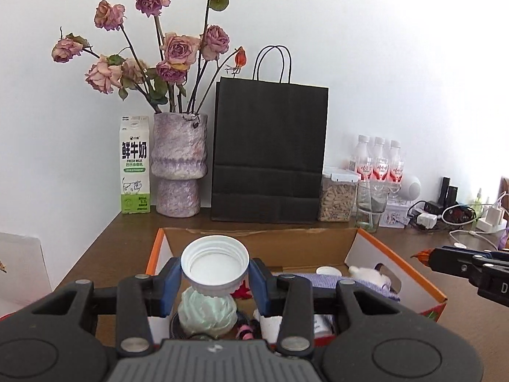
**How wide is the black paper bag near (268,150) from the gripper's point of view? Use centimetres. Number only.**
25.4

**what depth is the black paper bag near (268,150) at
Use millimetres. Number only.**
603

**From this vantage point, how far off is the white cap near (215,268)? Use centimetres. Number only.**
15.3

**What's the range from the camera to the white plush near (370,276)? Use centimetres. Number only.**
30.8

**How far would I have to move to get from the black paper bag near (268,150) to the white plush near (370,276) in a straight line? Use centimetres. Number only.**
37.2

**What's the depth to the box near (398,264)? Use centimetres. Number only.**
31.1

